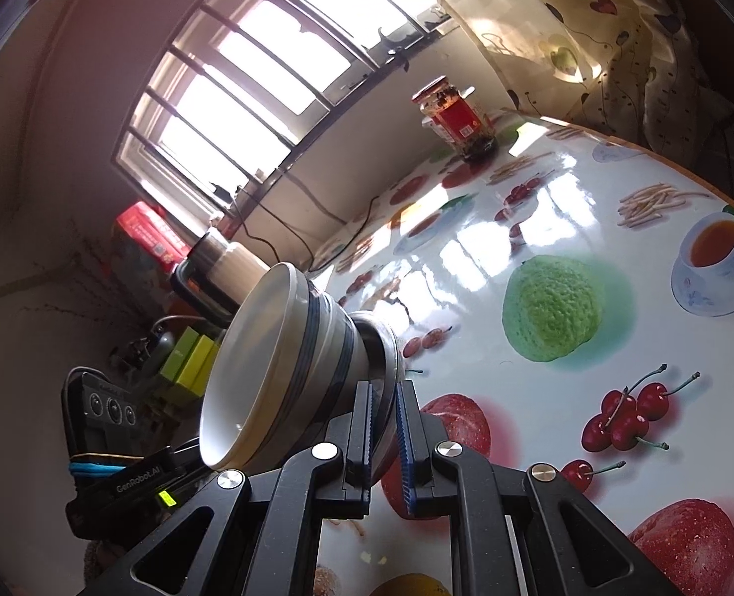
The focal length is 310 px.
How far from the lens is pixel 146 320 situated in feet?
3.001

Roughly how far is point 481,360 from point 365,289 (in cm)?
22.6

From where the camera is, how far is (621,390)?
0.104 metres

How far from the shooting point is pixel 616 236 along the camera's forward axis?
0.502ft

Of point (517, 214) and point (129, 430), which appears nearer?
point (129, 430)

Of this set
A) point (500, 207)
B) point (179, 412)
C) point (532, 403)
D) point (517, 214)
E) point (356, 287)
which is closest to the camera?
point (532, 403)

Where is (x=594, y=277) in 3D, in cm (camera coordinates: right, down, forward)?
(14.2, -1.5, 15.3)

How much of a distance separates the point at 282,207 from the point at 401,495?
2.431 feet

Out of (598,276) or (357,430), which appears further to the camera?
(598,276)

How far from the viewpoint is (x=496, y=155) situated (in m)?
0.372

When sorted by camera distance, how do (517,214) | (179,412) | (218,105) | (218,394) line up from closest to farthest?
(218,394) → (517,214) → (218,105) → (179,412)

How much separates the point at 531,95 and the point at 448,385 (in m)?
0.539

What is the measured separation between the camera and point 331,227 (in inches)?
30.62

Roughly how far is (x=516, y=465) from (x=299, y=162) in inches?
28.98

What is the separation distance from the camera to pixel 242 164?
2.334 ft

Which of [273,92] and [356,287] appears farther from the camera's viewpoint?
[273,92]

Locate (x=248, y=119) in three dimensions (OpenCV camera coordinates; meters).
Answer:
(-0.302, -0.455, 0.638)

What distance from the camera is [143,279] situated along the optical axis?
737 mm

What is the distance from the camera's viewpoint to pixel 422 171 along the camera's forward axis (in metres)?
0.565

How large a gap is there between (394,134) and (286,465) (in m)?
0.685

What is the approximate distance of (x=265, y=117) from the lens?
67.4 centimetres

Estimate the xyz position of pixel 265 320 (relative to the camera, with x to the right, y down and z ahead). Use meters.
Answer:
(-0.063, 0.014, 0.182)

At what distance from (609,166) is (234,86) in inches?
33.26
